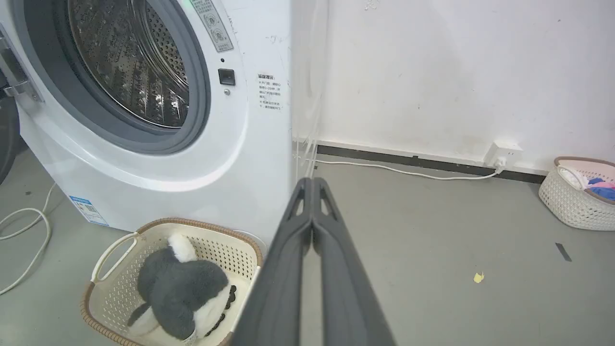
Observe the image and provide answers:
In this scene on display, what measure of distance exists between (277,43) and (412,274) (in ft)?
2.068

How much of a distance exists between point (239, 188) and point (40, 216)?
0.764 meters

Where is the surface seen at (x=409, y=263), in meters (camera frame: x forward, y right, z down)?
(0.640, 0.286, 0.260)

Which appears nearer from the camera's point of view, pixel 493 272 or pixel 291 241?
pixel 291 241

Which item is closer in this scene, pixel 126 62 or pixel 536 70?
pixel 126 62

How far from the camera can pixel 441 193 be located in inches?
33.52

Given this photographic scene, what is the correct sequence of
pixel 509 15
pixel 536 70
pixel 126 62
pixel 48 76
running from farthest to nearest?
pixel 536 70
pixel 509 15
pixel 126 62
pixel 48 76

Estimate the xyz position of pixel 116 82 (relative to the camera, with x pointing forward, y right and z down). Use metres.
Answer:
(0.523, -0.428, -0.197)

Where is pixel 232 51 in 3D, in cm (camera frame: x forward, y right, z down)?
(31.0, -9.6, -15.6)

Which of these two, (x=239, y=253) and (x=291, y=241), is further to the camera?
(x=239, y=253)

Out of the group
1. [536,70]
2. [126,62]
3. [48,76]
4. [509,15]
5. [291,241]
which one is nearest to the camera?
[291,241]

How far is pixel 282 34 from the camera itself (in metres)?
0.270

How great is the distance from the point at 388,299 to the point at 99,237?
809mm

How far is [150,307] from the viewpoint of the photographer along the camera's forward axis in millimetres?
464

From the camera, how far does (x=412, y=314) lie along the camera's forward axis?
539 mm

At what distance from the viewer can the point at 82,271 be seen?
1.904 ft

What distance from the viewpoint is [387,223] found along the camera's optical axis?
0.743m

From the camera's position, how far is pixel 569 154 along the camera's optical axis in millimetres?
823

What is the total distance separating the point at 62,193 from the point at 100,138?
54.8cm

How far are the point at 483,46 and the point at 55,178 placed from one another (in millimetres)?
1206

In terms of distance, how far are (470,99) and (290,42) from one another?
757 millimetres

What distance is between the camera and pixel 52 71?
0.398m

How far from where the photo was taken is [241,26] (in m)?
0.273
